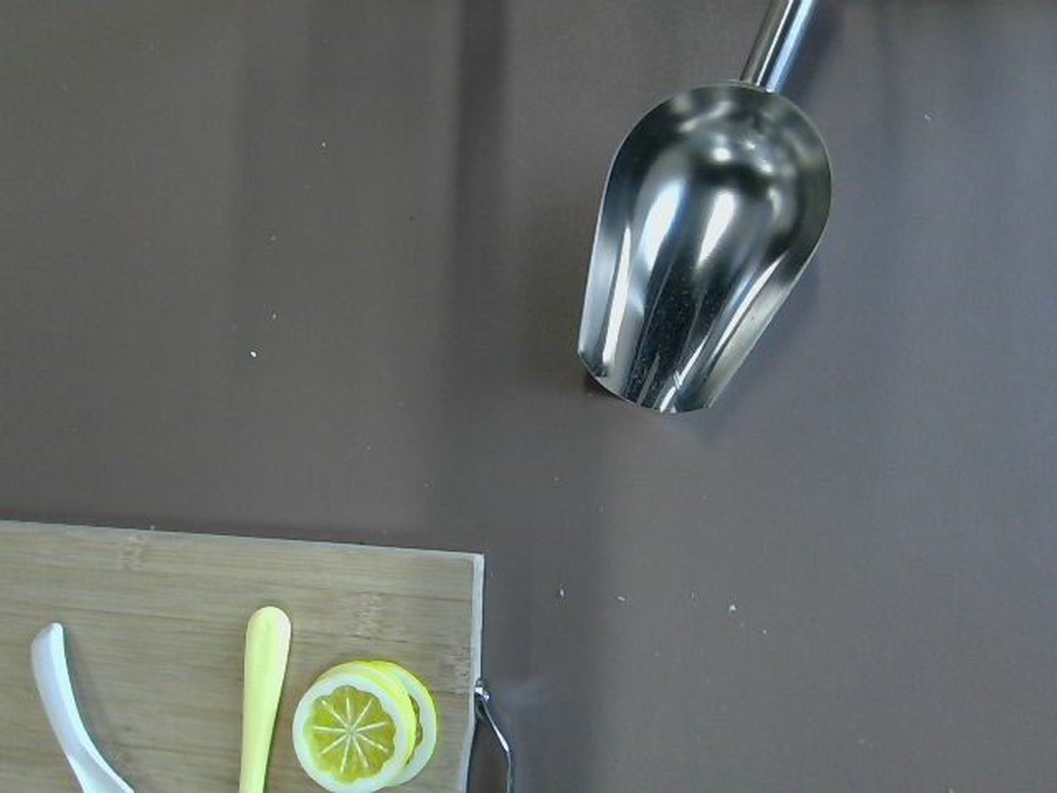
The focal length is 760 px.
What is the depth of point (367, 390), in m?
0.400
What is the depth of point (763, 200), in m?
0.343
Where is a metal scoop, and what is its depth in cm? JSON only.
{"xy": [714, 213], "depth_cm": 34.8}
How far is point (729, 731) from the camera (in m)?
0.359
